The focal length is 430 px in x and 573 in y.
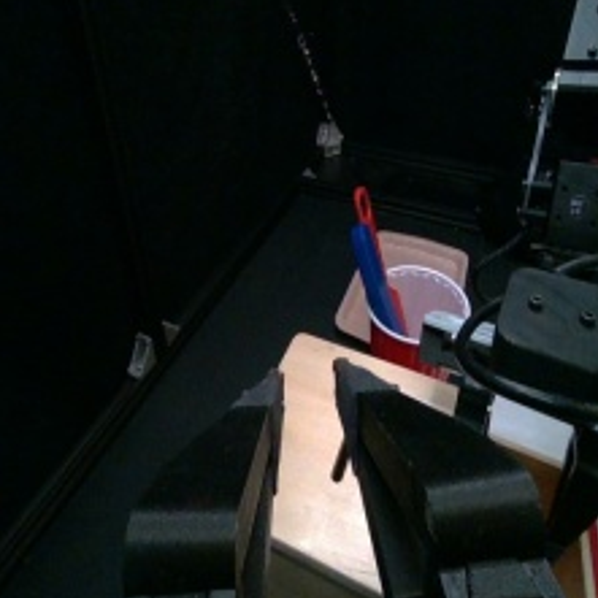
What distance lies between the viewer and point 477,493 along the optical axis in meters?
0.07

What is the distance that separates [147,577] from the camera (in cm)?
6.8

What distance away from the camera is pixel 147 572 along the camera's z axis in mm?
68

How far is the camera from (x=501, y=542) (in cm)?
7.0

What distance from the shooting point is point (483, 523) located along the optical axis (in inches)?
2.76

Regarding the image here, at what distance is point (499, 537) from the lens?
7.0 cm

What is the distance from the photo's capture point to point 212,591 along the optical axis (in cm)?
6.8

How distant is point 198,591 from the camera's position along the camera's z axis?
0.07 metres

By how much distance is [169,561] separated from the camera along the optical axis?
0.224 ft
